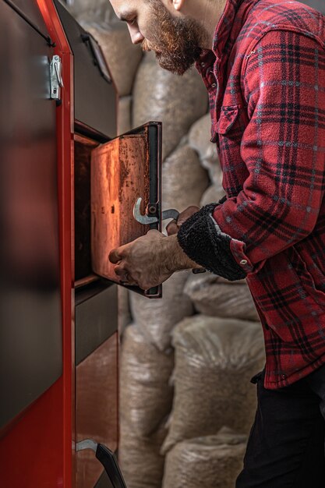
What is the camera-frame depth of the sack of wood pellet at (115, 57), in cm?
254.7
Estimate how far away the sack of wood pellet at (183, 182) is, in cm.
247.5
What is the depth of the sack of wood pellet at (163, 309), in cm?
252.7
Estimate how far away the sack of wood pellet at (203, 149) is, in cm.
244.1
